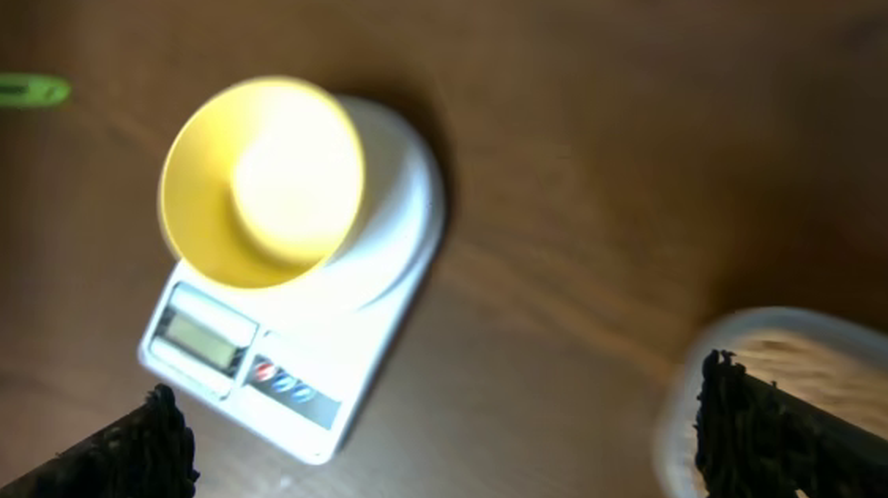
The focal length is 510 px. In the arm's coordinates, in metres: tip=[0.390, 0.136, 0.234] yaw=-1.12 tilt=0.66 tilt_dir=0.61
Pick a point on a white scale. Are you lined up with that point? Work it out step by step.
White scale: at (268, 352)
Where the gripper would land if lowered straight down: (475, 378)
Gap right in the image ≈ -0.131 m
Gap up in the image ≈ 0.014 m
Image right, in the arm's axes = (cos(yaw), sin(yaw)) = (cos(-1.12), sin(-1.12)) = (0.436, -0.900)
Image up, in the arm's axes = (-sin(yaw), cos(yaw)) = (0.900, 0.436)
Move = gap right × image right + gap up × image up = -0.131 × (0.436, -0.900) + 0.014 × (0.900, 0.436) = (-0.045, 0.124) m
New position = tip + move = (0.390, 0.136) + (-0.045, 0.124) = (0.345, 0.260) m
Distance to move = √((-0.045)² + 0.124²) = 0.132 m
Lined up (within 0.02 m)? 0.132 ≥ 0.02, so no
